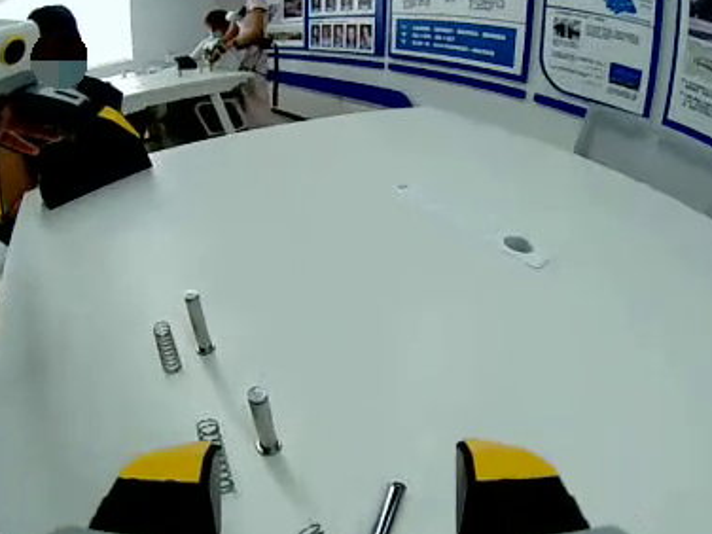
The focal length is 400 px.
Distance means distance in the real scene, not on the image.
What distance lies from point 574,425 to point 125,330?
0.387 m

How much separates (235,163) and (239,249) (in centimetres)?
31.7

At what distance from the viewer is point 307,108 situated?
12.642ft

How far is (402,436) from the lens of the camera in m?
0.252

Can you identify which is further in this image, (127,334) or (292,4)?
(292,4)

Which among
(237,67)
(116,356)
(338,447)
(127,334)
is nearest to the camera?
(338,447)

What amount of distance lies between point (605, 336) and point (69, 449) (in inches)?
18.50

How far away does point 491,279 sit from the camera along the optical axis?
41.3 centimetres

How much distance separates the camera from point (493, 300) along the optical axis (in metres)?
0.382

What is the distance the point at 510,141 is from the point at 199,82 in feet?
5.802

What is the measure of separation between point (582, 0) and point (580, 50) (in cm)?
28.1

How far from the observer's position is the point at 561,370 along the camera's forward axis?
0.301 meters

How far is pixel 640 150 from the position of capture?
2.509 ft

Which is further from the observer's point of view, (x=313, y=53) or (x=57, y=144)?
(x=313, y=53)

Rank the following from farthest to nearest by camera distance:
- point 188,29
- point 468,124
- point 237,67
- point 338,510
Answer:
1. point 188,29
2. point 237,67
3. point 468,124
4. point 338,510

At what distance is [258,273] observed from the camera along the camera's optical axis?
1.334 feet

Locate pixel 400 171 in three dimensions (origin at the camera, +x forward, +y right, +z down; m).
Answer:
(0.676, 0.078, -0.165)

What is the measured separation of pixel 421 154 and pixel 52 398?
72.5cm

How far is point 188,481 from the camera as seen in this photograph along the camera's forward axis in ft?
0.265

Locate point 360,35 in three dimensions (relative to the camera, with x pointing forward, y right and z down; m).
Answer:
(2.863, 0.056, -1.884)

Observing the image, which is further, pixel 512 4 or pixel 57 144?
pixel 512 4

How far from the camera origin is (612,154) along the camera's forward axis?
2.720ft

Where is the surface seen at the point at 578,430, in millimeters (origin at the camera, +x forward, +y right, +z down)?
(248, 167, 123)
